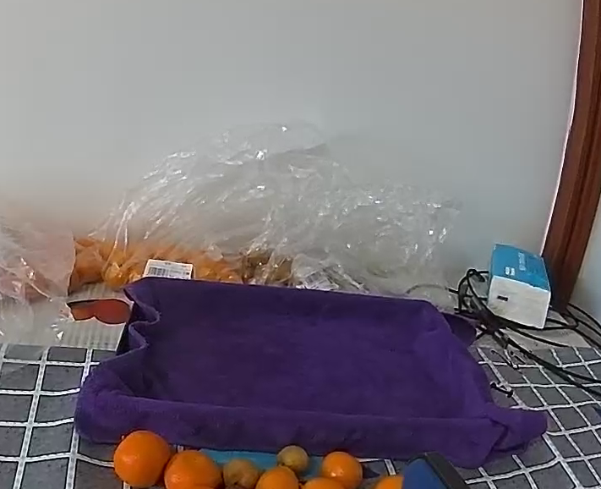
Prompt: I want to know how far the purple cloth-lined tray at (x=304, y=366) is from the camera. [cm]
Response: Depth: 49.6 centimeters.

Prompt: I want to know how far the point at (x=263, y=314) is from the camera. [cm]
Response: Depth: 55.8 centimeters.

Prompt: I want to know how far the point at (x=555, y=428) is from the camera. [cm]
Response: Depth: 45.7 centimeters.

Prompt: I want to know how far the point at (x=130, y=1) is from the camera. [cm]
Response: Depth: 55.9 centimeters.

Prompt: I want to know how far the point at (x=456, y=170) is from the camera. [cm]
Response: Depth: 74.4 centimeters.

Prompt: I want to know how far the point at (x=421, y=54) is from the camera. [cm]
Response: Depth: 67.0 centimeters.

